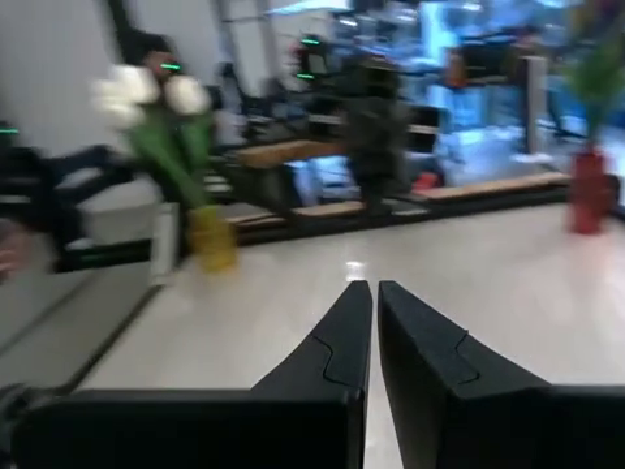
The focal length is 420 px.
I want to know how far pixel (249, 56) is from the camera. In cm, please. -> About 296.0 centimeters.
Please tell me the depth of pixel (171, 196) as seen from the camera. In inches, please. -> It's about 30.0 inches away.
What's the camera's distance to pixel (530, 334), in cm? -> The camera is 44.9 centimeters from pixel (530, 334).
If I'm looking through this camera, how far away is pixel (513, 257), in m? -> Depth: 0.624 meters.
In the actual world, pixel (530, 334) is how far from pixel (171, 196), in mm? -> Estimated: 607 millimeters.
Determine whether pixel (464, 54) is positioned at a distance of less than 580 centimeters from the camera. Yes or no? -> yes
